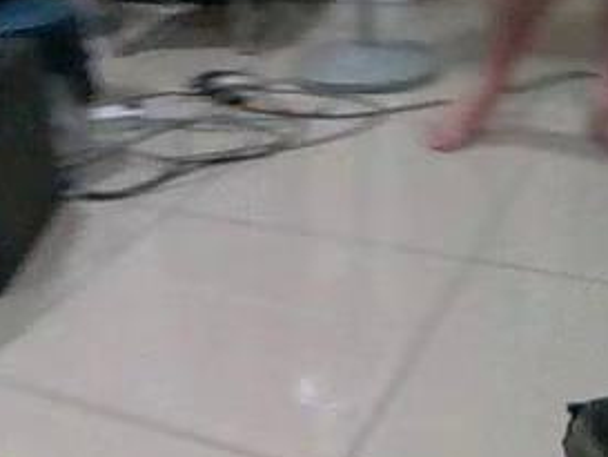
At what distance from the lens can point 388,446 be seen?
99.8 cm

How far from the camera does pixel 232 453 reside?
988mm

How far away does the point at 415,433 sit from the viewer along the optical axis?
1016 millimetres

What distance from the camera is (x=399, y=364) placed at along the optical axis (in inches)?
44.28
